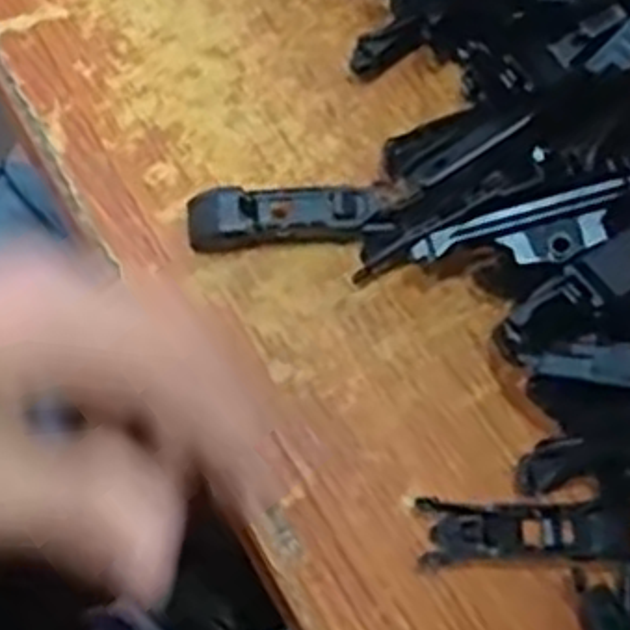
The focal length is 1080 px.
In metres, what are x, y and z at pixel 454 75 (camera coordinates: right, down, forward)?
(0.049, -0.086, 0.390)

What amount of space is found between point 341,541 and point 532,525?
2.41 inches

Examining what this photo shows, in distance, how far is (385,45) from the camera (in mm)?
372

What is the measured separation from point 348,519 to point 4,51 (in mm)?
195

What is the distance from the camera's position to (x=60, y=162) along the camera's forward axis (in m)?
0.36

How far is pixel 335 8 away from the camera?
1.289 ft

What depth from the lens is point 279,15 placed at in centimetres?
38.7

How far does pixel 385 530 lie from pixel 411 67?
16.3 cm

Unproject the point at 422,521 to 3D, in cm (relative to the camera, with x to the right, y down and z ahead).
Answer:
(3.3, 6.5, 34.6)

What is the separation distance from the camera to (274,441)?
0.34m

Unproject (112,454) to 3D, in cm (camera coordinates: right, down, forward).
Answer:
(-4.5, 3.1, 23.6)

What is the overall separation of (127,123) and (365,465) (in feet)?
0.46

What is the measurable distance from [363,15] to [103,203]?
0.392 ft

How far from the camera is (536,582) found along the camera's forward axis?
0.35 metres

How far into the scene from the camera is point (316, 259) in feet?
1.20

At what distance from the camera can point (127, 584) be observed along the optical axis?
225 mm

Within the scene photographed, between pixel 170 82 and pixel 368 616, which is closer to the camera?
pixel 368 616

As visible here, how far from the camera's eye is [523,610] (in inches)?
13.58

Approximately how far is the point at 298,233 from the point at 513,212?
0.07 metres

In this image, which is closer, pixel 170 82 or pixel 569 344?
pixel 569 344
